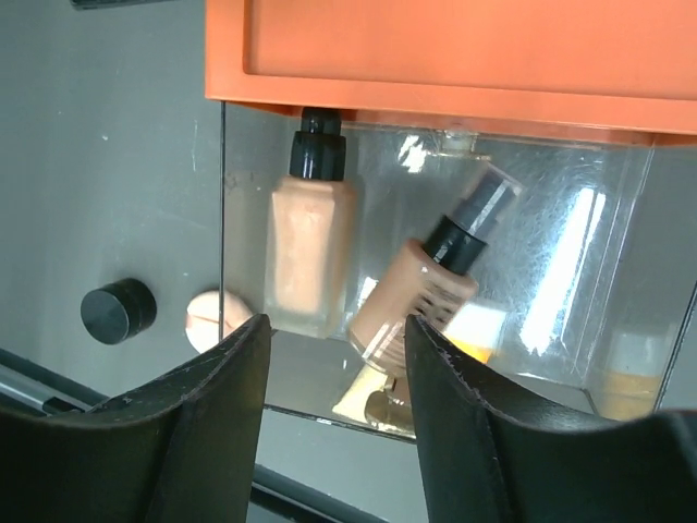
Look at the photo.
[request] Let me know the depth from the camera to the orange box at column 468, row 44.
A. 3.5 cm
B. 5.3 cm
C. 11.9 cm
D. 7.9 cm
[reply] C
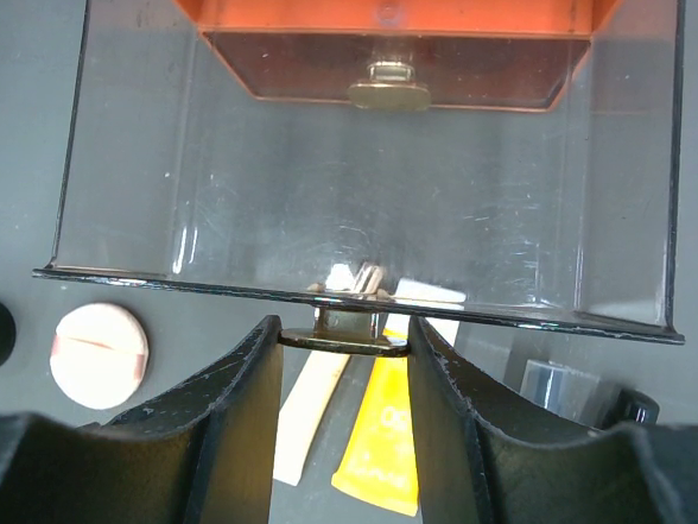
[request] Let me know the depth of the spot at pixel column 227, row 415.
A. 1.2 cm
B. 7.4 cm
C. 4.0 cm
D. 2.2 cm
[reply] B
